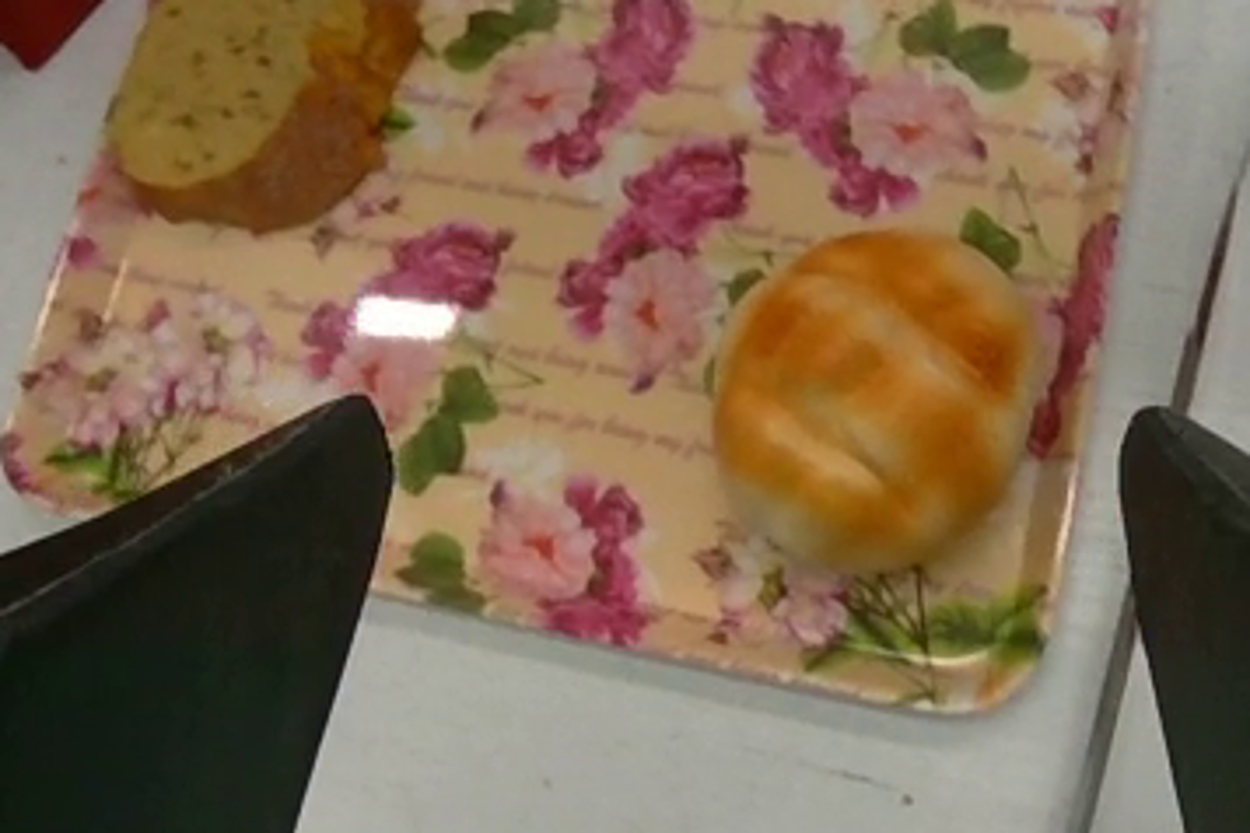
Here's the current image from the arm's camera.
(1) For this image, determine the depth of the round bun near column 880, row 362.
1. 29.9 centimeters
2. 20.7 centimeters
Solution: 1
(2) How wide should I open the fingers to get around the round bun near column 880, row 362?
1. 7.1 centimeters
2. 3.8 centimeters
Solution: 1
